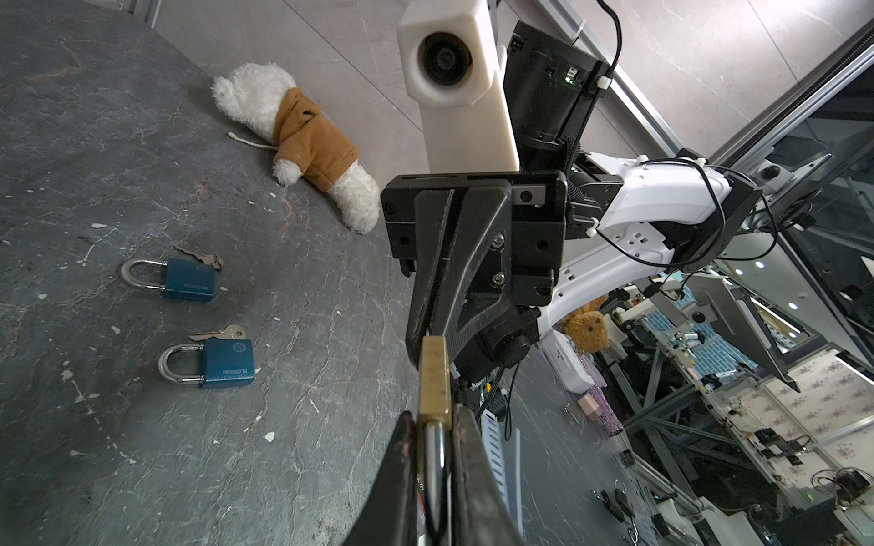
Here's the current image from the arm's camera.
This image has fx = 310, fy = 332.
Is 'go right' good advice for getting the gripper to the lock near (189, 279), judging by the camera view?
no

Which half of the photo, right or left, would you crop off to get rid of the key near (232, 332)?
left

